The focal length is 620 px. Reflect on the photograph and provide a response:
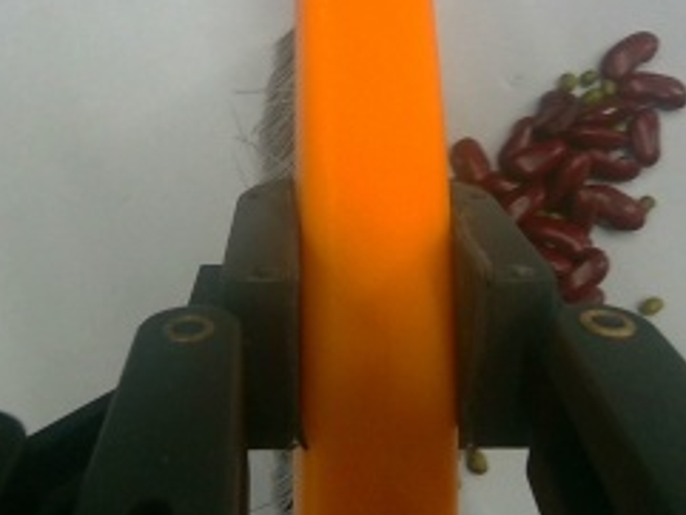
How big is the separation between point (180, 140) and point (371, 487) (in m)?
0.111

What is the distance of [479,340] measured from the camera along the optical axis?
7.8cm

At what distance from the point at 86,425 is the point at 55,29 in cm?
13.9

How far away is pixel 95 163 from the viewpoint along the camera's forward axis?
0.159 m

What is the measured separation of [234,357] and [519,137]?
0.111m

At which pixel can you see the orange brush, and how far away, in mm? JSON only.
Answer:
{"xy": [374, 183], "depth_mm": 82}

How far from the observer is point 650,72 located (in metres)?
0.157

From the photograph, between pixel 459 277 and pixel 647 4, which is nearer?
pixel 459 277

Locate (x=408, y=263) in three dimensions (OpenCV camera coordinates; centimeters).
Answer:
(0.9, 0.1, 8.3)

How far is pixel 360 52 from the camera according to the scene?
8.2 centimetres

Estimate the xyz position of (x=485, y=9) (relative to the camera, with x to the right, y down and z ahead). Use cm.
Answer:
(3.7, -6.5, 16.2)

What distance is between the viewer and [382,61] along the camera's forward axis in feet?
0.271

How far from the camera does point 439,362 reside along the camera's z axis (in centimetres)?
8.3

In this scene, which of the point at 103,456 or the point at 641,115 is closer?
the point at 103,456

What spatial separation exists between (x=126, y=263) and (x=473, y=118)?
95 mm

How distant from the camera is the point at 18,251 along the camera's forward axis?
0.511 feet

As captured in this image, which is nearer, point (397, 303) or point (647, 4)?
point (397, 303)

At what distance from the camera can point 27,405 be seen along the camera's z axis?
14.8cm
